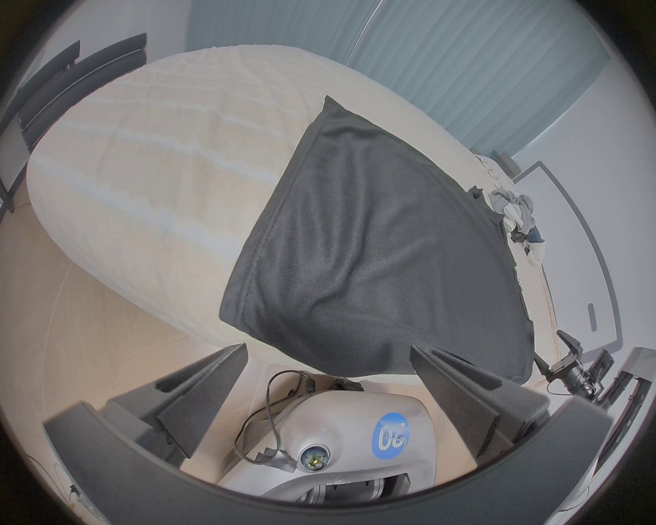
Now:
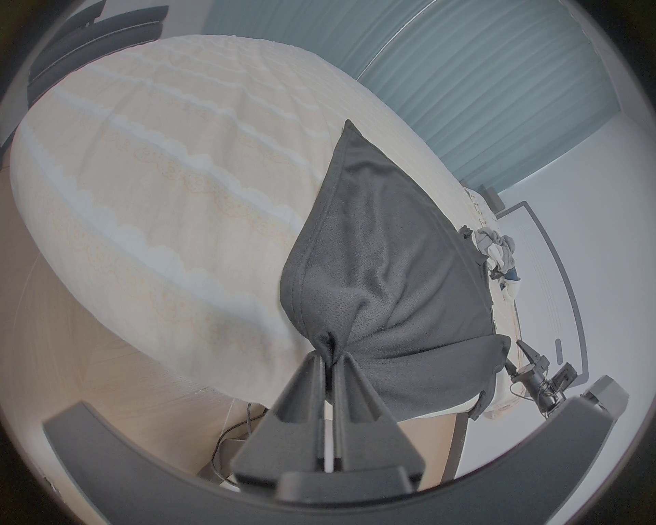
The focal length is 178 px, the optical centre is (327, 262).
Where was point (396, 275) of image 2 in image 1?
[382, 219]
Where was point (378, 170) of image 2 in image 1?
[361, 134]
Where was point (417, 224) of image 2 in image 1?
[409, 178]
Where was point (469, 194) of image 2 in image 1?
[481, 160]
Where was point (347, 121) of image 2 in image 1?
[327, 97]
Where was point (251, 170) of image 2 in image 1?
[233, 146]
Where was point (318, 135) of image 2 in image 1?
[297, 113]
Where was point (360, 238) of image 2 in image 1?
[339, 187]
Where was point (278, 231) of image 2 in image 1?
[256, 186]
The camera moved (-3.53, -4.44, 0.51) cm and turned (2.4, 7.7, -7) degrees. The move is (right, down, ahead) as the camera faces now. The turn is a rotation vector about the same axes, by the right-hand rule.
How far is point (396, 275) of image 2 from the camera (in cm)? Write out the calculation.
In image 1: (382, 219)
Lens distortion: small
Without the rotation = (382, 219) rotated by (-2.4, -7.7, 7) degrees = (361, 233)
Parallax in y = 233 - 275 = -42 px
Pixels from centre = 233 - 262 = -29 px
Depth = (focal length * move down - pixels from centre * move ahead) / parallax = (178 * (-4.44) - (-29) * 0.51) / (-42) = (-790.32 - (-14.79)) / (-42) = -775.53 / (-42) = 18.5 cm
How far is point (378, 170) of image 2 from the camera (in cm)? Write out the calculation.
In image 1: (361, 134)
Lens distortion: too large to triangulate
Estimated depth: about 25.7 cm
